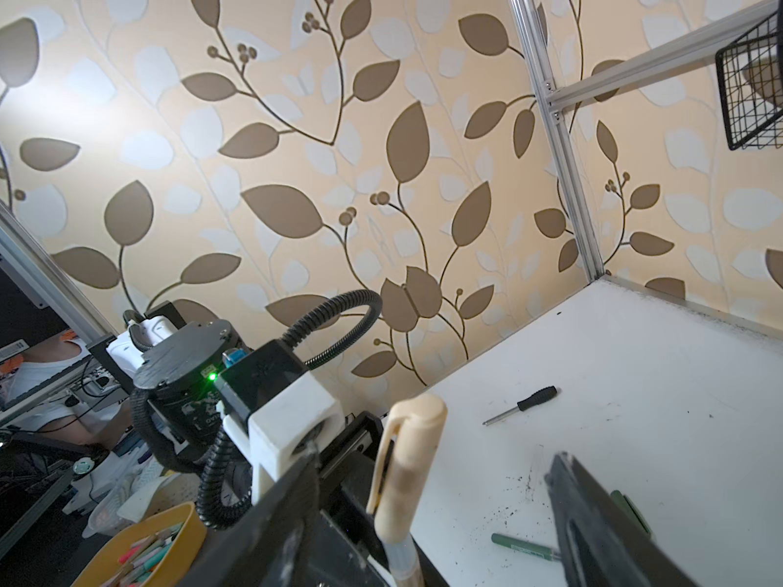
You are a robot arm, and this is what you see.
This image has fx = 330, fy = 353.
How much distance separates the camera from the green pen seen at (522,544), in centimeters? Roughly is fine.
Answer:
42 cm
How much distance separates the camera from the beige pen cap seen at (411,458), in centimeters? Roughly is fine.
Answer:
10 cm
In image space from the wrist cam, does the gripper go up or down toward the green pen seen at (522,544)?
Answer:
down
lateral offset of the green pen seen at (522,544) from the gripper fingers, in centimeters? Roughly is fine.
Answer:
11 cm right
